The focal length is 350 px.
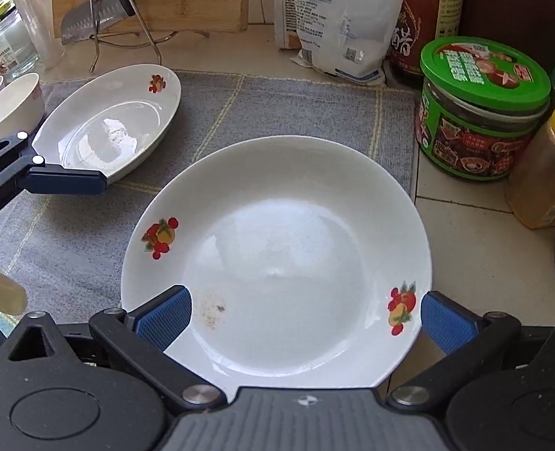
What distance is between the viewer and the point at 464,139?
0.715 ft

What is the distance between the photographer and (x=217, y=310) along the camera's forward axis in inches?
8.57

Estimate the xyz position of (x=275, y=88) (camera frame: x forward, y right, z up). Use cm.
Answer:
(33.8, -0.3, 13.6)

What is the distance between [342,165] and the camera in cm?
22.7

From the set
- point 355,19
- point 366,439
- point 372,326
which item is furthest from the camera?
point 355,19

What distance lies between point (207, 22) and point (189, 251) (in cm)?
24.7

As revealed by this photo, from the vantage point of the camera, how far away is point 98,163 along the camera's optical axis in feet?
1.024

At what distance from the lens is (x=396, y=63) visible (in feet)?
1.002

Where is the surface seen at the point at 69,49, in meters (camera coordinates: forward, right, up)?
(0.509, -0.386, 0.311)

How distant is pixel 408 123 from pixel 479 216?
4.19 inches

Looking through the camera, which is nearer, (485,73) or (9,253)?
(485,73)

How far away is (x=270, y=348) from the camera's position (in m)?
0.203

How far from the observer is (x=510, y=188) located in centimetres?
23.0

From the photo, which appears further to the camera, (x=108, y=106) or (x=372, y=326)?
(x=108, y=106)

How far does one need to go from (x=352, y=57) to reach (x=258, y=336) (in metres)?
0.249

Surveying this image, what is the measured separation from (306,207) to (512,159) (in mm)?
161

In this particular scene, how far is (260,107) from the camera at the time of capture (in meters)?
0.324

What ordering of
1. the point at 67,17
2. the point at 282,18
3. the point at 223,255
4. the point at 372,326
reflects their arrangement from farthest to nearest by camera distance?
1. the point at 67,17
2. the point at 282,18
3. the point at 223,255
4. the point at 372,326

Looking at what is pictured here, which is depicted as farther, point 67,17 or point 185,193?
point 67,17

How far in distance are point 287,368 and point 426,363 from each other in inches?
3.22

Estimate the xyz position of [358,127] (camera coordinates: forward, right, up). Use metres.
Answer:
(0.293, 0.069, 0.085)

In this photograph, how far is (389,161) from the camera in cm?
26.8

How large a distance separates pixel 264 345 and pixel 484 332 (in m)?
0.148
